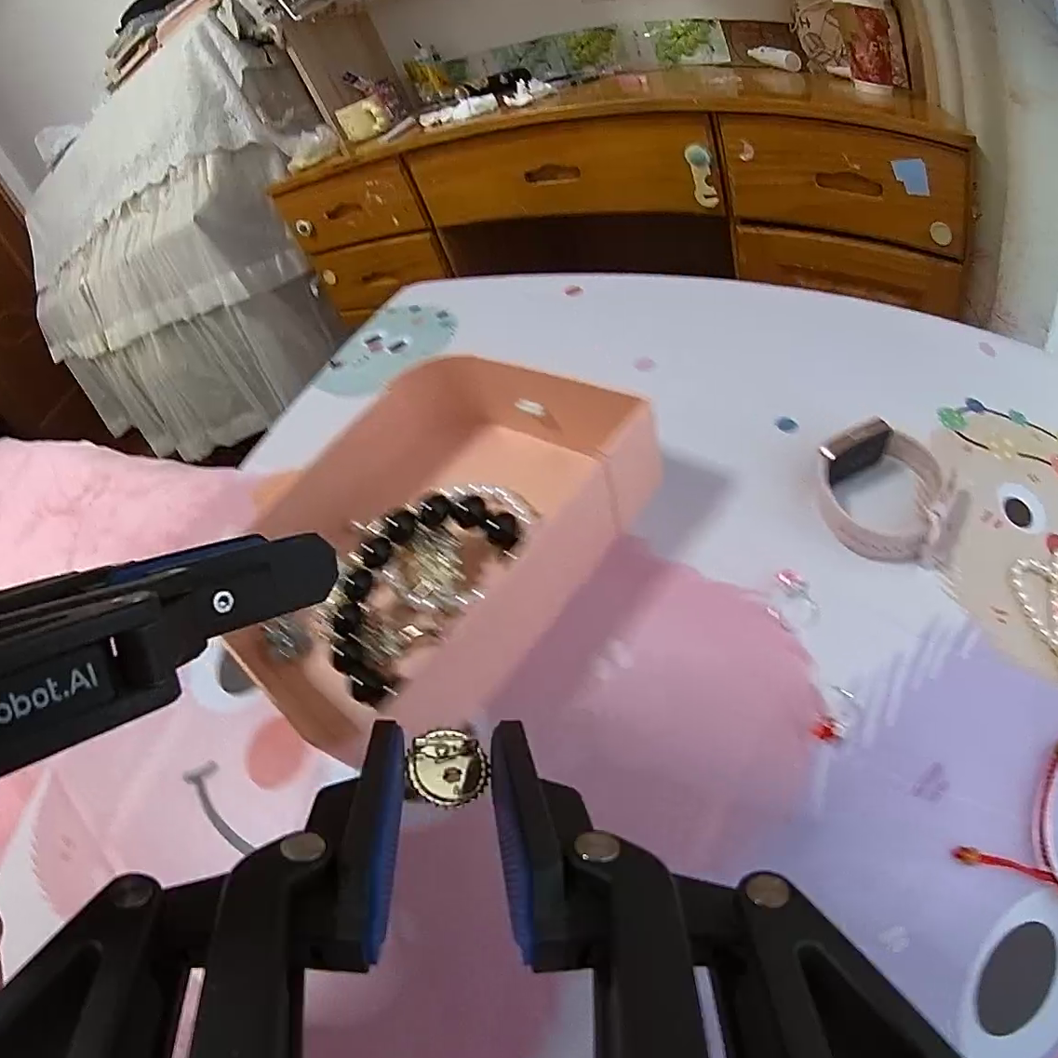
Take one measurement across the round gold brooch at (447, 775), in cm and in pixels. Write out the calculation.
True size: about 1.8 cm
Edge pixels: (447, 729), (447, 808)
Size in the image = 808 - 729 = 79 px
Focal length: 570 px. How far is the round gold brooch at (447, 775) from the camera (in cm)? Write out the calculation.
Distance = focal length * true size / size in the image = 570 * 1.8 / 79 = 13.0 cm
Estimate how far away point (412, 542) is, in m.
0.240
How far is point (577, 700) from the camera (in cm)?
19.8
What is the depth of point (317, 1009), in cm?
16.2
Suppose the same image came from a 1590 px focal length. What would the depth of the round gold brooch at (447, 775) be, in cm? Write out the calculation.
Distance = focal length * true size / size in the image = 1590 * 1.8 / 79 = 36.2 cm
